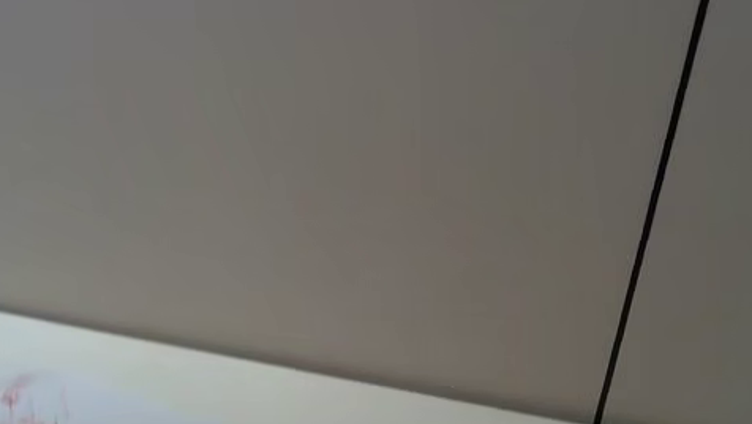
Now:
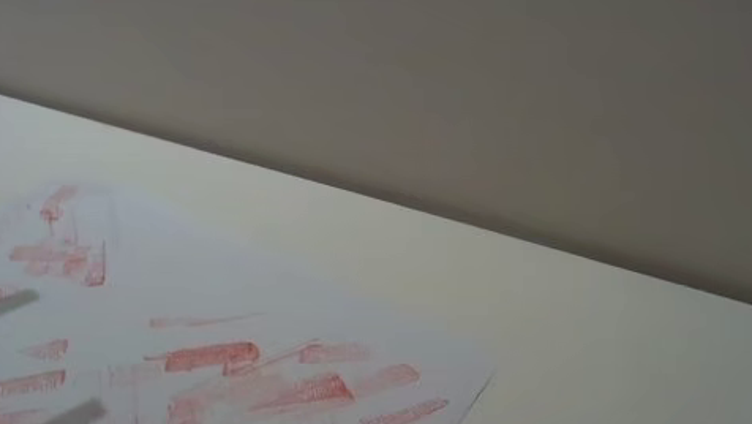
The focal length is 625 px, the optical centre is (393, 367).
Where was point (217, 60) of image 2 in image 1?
[148, 273]
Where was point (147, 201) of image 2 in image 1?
[92, 383]
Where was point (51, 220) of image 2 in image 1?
[11, 404]
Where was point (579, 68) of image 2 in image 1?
[409, 268]
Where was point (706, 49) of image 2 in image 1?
[487, 253]
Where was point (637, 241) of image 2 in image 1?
[476, 382]
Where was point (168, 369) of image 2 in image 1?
out of view
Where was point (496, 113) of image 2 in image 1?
[359, 299]
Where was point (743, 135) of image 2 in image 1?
[525, 304]
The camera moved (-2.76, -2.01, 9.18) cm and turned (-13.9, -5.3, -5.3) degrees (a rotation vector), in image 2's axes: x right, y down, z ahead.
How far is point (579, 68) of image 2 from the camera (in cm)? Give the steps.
In image 1: (409, 268)
Lens distortion: small
Corrected for the turn = (409, 268) rotated by (13.9, 5.3, 5.3) degrees = (488, 107)
Parallax in x = 488 - 579 = -91 px
Pixels from centre = 488 - 393 = 95 px
Depth = (focal length * move right - pixels from centre * move ahead) / parallax = (625 * (-2.76) - 95 * 9.18) / (-91) = (-1725 - 872.1) / (-91) = -2597.1 / (-91) = 28.5 cm
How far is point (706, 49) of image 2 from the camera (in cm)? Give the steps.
In image 1: (487, 253)
Lens distortion: small
Corrected for the turn = (487, 253) rotated by (13.9, 5.3, 5.3) degrees = (576, 95)
Parallax in x = 576 - 706 = -130 px
Pixels from centre = 576 - 393 = 183 px
Depth = (focal length * move right - pixels from centre * move ahead) / parallax = (625 * (-2.76) - 183 * 9.18) / (-130) = (-1725 - 1679.94) / (-130) = -3404.94 / (-130) = 26.2 cm
